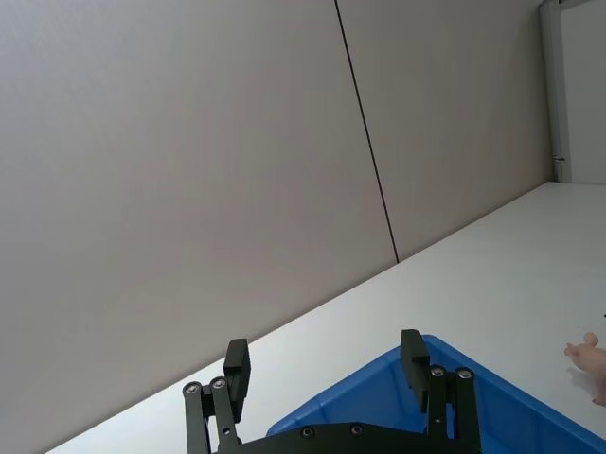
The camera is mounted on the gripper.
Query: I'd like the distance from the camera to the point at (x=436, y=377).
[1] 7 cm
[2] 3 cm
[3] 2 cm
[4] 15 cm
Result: 4
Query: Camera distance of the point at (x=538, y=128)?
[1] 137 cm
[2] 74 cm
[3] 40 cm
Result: 2
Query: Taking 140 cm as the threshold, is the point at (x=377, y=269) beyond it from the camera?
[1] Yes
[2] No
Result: 2
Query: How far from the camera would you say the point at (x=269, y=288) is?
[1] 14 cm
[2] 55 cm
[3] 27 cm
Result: 2
